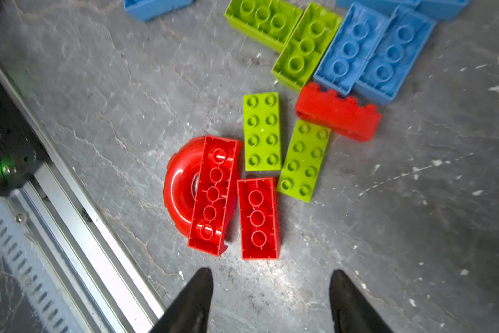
- range to the upturned red brick from gripper tips: 9.7 centimeters
